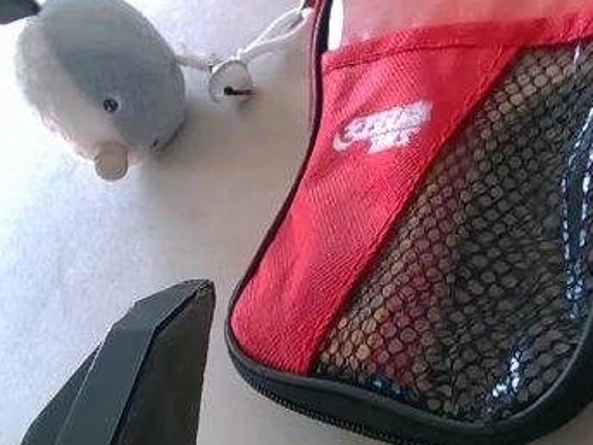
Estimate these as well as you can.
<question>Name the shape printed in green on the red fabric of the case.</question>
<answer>The print is white, not green.</answer>
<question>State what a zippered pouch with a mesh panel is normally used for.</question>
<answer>Storing and carrying small items.</answer>
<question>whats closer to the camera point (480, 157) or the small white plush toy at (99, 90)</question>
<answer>Point (480, 157)</answer>
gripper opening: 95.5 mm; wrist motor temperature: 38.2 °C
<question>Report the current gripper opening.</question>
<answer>95.5 mm</answer>
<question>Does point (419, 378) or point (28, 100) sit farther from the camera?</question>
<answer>Point (28, 100)</answer>
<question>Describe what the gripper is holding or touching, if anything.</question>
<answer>The gripper does not appear to be holding or touching anything.</answer>
